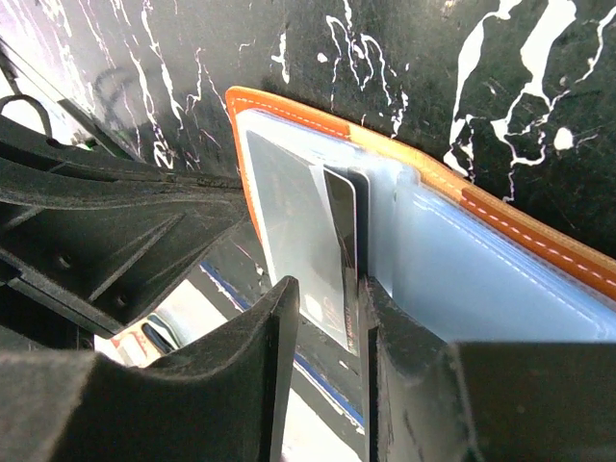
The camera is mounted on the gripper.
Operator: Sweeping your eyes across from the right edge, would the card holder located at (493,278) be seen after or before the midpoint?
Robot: before
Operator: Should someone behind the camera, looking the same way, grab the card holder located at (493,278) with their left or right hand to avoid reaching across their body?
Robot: right
